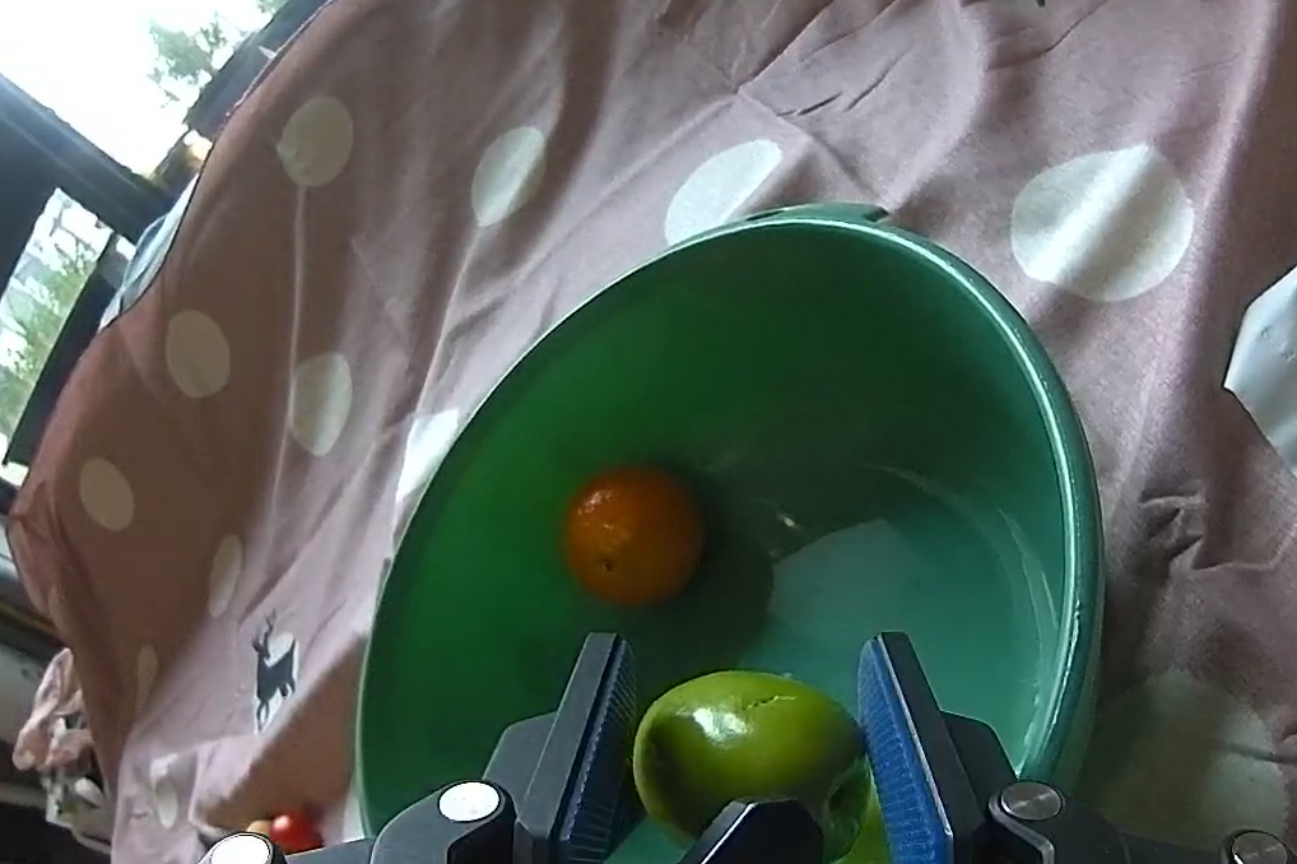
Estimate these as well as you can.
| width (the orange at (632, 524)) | 4.4cm |
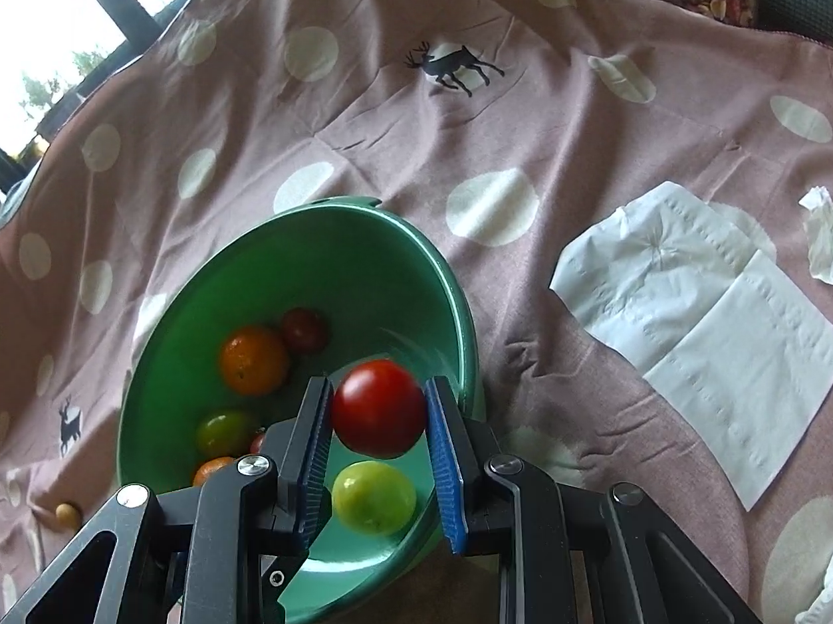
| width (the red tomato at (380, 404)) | 2.7cm |
